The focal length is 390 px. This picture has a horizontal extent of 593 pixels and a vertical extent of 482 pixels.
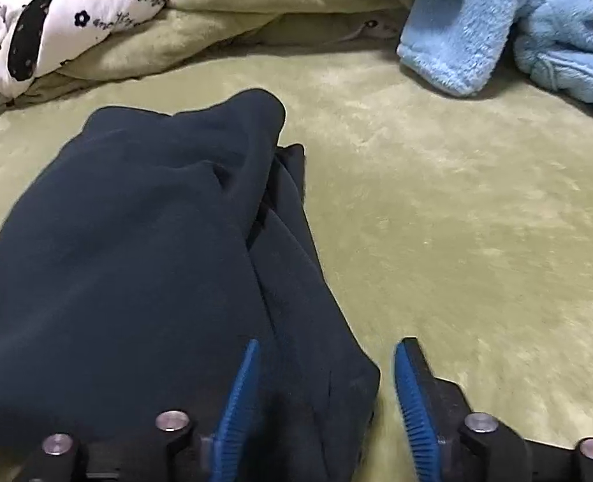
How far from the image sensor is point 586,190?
11.58 inches

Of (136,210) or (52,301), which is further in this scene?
(136,210)

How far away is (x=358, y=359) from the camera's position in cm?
18.0

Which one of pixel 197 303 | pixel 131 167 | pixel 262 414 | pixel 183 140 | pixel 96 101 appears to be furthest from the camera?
pixel 96 101

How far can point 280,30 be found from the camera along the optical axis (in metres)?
0.547

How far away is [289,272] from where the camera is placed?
216 millimetres

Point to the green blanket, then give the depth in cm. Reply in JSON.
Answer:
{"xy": [541, 260], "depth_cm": 24.8}

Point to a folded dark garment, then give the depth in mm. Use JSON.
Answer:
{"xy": [166, 260], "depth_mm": 196}

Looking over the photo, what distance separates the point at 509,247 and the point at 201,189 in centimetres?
21.8

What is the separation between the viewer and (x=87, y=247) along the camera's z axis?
0.208 meters

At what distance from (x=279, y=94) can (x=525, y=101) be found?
0.307m

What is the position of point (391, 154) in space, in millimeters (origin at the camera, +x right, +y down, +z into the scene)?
(87, -80, 350)

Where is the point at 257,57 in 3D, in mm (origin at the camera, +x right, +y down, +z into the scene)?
(-63, -278, 550)

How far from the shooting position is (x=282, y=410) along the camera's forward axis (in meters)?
0.156

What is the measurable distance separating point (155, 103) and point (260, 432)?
456 mm

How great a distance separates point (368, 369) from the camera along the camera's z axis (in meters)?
0.177

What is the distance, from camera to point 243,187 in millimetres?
239

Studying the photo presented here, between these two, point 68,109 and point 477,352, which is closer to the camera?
point 477,352
